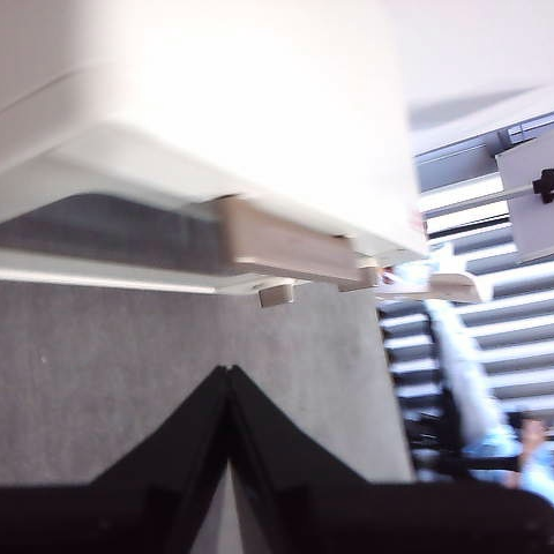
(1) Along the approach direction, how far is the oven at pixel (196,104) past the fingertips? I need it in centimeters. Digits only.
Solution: 6
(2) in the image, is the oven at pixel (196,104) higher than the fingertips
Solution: yes
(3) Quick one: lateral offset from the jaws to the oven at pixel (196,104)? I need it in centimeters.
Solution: left 1
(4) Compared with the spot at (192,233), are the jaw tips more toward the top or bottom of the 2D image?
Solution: bottom
